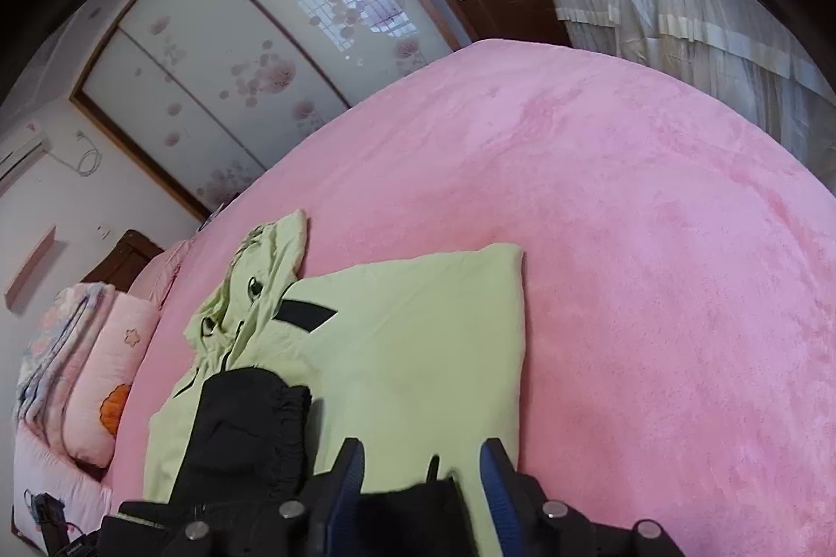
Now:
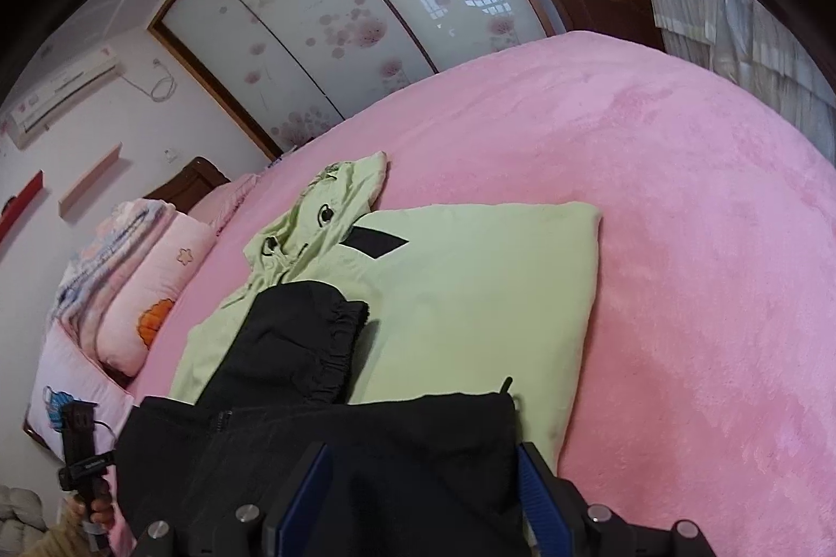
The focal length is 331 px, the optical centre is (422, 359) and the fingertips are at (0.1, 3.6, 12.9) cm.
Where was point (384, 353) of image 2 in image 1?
[333, 437]
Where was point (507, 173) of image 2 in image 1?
[424, 218]
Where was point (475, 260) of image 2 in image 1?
[402, 327]
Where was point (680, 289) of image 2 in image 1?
[614, 321]
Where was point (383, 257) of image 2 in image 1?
[316, 330]
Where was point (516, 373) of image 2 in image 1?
[456, 448]
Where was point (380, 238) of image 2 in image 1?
[309, 309]
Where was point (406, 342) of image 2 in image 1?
[350, 424]
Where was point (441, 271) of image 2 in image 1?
[372, 342]
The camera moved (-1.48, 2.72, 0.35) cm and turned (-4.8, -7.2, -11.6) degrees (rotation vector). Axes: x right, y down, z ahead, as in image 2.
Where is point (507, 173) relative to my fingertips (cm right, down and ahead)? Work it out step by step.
In image 1: (424, 218)
Lens distortion: too large to triangulate
Depth: about 26.9 cm
Right of the camera: about 8.0 cm
Down from the camera: about -17.6 cm
From the fingertips = (right, down, depth) - fingertips = (8.0, -17.6, 26.9) - (0.1, 3.6, 12.9) = (7.9, -21.2, 14.0) cm
Between the fingers? no
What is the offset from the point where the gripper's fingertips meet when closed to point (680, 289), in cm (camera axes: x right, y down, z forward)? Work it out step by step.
In image 1: (614, 321)
Lens distortion: too large to triangulate
Depth: about 13.2 cm
Right of the camera: about 13.6 cm
Down from the camera: about -3.7 cm
From the fingertips = (right, down, depth) - fingertips = (13.6, -3.7, 13.2) - (0.1, 3.6, 12.9) = (13.5, -7.3, 0.3) cm
Between the fingers? no
